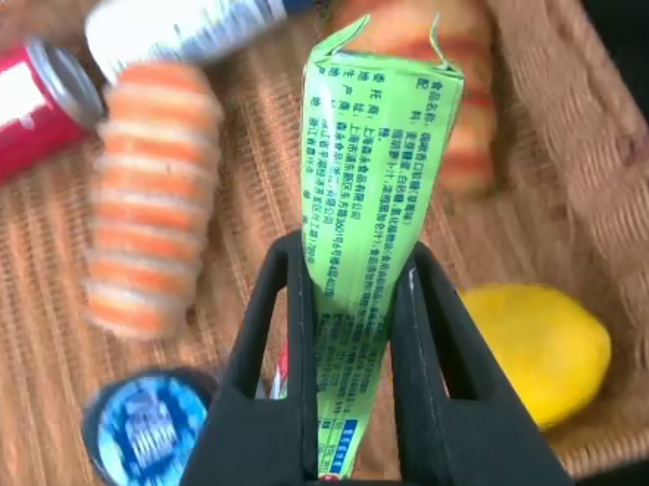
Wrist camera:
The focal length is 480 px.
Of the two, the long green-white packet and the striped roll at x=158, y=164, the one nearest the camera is the long green-white packet.
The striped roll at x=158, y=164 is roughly 0.06 m across.
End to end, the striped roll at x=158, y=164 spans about 0.15 m.
